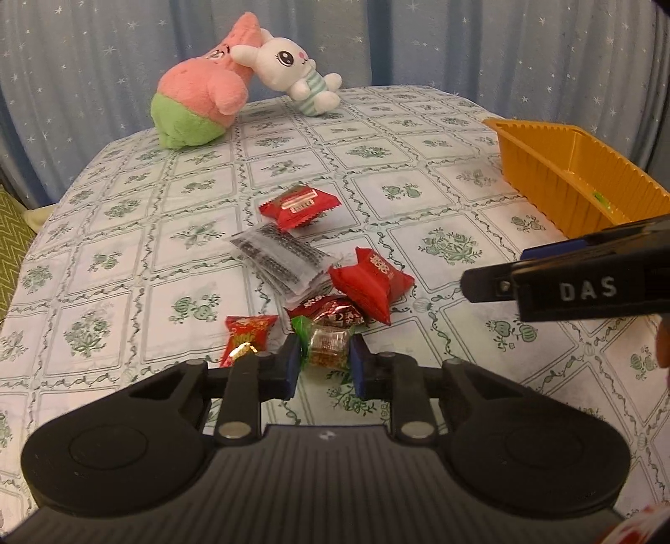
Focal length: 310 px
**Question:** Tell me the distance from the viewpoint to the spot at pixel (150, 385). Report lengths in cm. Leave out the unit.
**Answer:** 7.5

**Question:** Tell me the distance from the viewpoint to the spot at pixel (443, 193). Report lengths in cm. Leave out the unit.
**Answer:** 29.7

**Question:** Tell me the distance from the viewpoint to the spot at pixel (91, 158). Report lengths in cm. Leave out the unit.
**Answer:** 76.9

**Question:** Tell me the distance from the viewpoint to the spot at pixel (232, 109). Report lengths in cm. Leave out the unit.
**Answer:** 35.5

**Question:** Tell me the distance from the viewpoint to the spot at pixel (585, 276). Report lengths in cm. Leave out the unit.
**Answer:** 8.4

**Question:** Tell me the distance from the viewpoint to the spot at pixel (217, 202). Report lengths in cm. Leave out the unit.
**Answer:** 30.3

